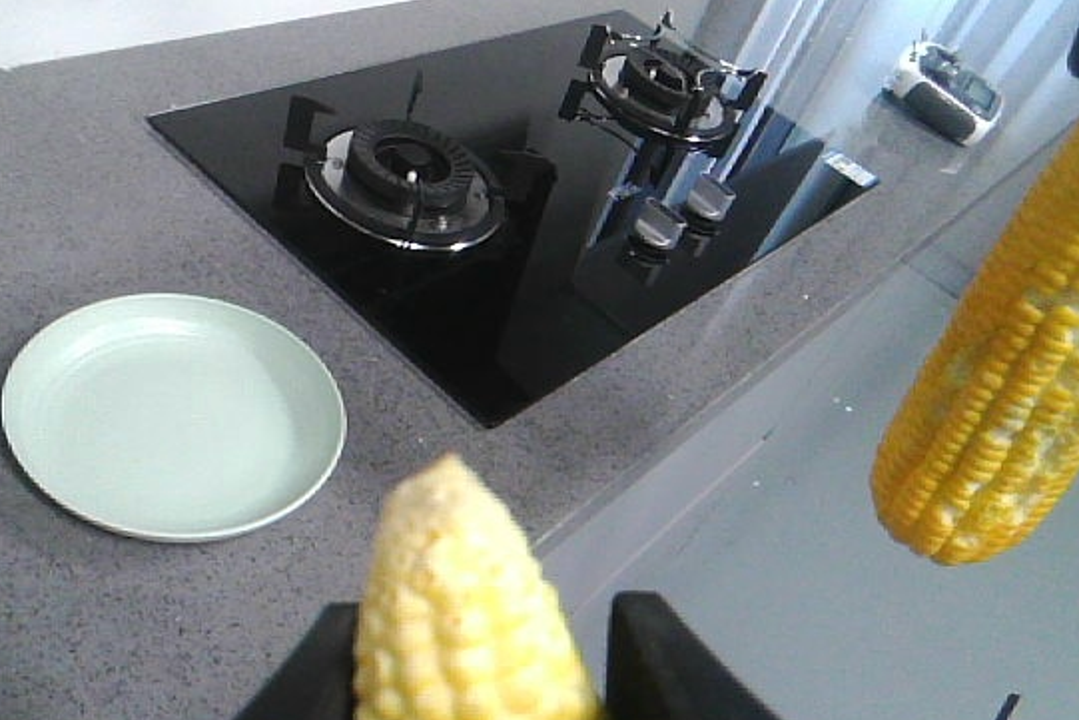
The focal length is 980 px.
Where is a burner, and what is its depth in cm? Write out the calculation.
Position in the image: (401, 180)
Opposite edges: (326, 144), (495, 229)
Size in pixels = √((495 − 326)² + (229 − 144)²) = 189 px
Real size ≈ 16.1 cm
Distance from the camera = focal length × real size ÷ size in pixels = 980 × 16.1 ÷ 189 = 83.5 cm
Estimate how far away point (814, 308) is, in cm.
94.4
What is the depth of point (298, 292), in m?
0.735
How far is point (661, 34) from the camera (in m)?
1.167
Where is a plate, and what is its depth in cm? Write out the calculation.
Position in the image: (172, 417)
Opposite edges: (2, 417), (344, 417)
Size in pixels = 344 − 2 = 342 px
Real size ≈ 19.4 cm
Distance from the camera = focal length × real size ÷ size in pixels = 980 × 19.4 ÷ 342 = 55.6 cm
